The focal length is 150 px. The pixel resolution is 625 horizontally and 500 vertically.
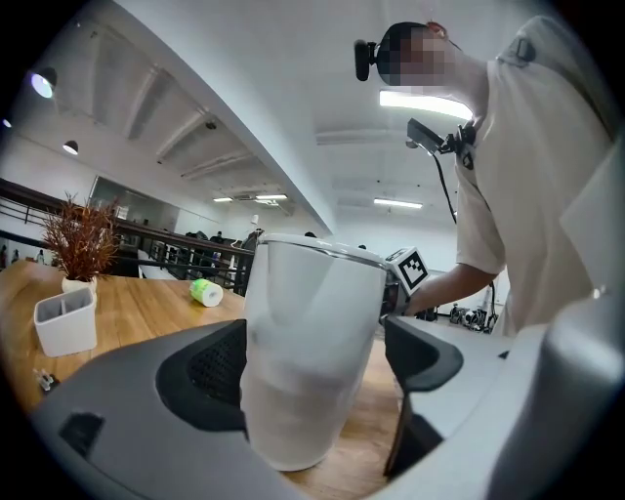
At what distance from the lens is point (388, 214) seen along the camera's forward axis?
440.0 centimetres

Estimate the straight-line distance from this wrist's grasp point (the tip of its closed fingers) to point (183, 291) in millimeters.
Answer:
706

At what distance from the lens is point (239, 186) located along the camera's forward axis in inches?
198.91

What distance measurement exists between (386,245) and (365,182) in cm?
216.2

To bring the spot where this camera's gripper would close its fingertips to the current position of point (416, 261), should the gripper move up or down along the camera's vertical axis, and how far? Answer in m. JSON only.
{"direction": "up", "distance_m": 0.031}

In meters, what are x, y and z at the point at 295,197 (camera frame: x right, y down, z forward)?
(-0.365, -0.976, 2.692)

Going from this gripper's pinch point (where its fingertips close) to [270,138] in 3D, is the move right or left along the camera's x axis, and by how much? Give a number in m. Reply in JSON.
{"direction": "left", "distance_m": 0.545}

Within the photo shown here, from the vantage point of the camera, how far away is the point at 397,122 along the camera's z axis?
1934mm

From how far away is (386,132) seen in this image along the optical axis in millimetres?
2123

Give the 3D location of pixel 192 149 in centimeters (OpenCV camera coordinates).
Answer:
(-370.7, -303.2, 321.5)

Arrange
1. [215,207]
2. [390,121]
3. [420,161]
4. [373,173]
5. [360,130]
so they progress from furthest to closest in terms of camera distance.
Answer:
[215,207], [373,173], [420,161], [360,130], [390,121]

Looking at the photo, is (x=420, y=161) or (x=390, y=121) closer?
(x=390, y=121)

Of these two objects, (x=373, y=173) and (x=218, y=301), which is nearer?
(x=218, y=301)

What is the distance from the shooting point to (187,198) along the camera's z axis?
4.941 metres

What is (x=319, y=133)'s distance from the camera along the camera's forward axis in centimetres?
251.0

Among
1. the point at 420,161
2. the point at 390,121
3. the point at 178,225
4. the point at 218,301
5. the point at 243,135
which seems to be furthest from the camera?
the point at 178,225

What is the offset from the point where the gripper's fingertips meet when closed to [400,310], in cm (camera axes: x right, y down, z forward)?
(14.6, 5.6, 12.2)

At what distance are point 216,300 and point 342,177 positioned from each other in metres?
4.151

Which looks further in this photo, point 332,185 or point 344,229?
point 344,229

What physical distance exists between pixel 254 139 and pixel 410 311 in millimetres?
1884

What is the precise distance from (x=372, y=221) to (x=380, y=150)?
2.533 meters

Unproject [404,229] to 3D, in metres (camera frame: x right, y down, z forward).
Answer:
(3.029, -0.649, 4.500)

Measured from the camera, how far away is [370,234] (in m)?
4.804

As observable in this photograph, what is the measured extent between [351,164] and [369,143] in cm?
91.9

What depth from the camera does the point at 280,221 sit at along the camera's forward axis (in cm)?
595.6

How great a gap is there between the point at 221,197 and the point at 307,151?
17.910ft

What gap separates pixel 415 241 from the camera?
4.357m
